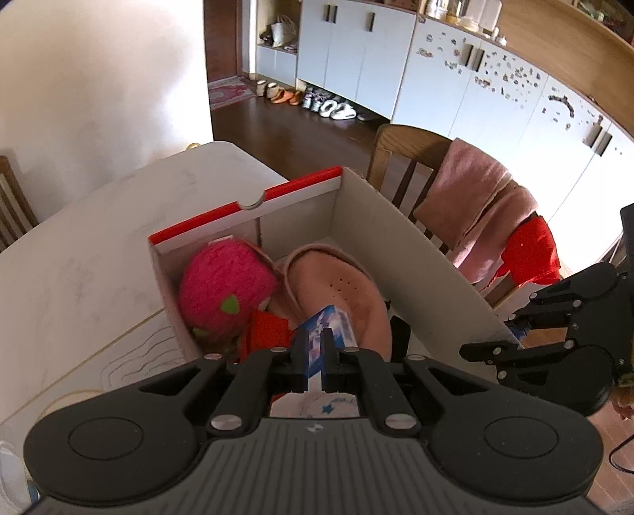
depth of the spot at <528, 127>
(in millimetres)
1158 millimetres

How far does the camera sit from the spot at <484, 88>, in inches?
48.3 inches

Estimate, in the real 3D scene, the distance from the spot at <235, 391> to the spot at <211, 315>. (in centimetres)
16.0 centimetres

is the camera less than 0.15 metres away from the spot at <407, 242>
no

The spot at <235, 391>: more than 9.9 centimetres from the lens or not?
no

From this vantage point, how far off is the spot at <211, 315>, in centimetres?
22.0 centimetres

